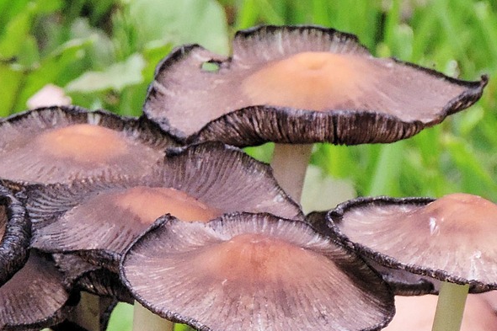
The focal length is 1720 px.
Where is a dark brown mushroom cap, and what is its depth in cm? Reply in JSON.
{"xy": [301, 91], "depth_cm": 32.0}
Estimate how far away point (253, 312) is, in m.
0.280
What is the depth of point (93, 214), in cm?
30.2
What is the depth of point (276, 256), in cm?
28.9
